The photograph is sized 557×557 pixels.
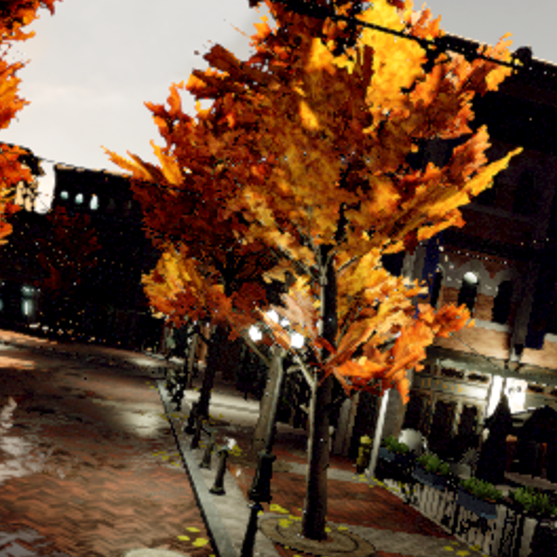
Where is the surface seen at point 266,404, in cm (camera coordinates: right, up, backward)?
(-30, -298, -1559)

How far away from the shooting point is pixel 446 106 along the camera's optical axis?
368 inches

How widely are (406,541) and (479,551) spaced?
137 centimetres

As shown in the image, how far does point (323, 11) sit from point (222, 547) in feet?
23.2

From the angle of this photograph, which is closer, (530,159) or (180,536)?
(180,536)

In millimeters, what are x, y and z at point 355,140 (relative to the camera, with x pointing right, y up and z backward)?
(984, 1770, -9133)

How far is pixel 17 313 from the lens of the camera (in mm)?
59017

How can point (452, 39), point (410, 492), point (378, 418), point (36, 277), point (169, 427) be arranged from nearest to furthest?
point (410, 492) < point (378, 418) < point (169, 427) < point (452, 39) < point (36, 277)

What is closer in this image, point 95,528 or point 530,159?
point 95,528

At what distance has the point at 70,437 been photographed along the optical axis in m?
14.8

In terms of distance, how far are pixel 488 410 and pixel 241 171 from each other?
10254 mm

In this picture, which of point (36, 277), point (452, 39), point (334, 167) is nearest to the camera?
point (334, 167)

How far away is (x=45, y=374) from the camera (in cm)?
2562

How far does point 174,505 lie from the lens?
1101 centimetres

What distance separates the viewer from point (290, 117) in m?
9.59

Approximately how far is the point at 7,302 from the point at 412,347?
184 feet

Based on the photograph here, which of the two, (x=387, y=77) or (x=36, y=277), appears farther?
(x=36, y=277)

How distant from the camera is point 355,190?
934 cm

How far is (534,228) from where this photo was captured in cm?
1753

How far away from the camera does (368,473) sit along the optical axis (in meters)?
16.9

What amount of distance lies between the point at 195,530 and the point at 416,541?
3943mm

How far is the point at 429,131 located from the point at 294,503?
6.98 meters

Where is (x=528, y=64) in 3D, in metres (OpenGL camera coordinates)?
(8.63, 7.33, -24.83)
